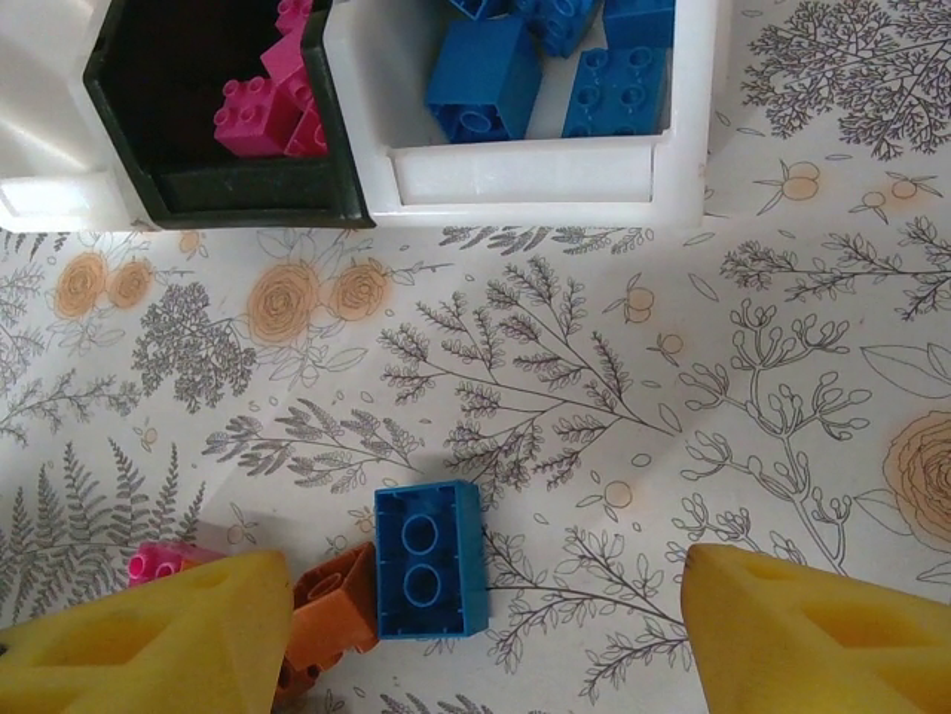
Operator: does the gripper need to shift right to line up with the blue lego seen at (618, 92)
Yes or no?
Robot: Yes
Operator: Is the blue brick seen at (431, 561) to the gripper's left or to its right? Reply in plain English.
Robot: Easy: left.
Operator: How far must you still advance to be level with the blue brick seen at (431, 561)? I need it in millimeters. Reply in plain English.
Robot: Around 75 millimeters forward.
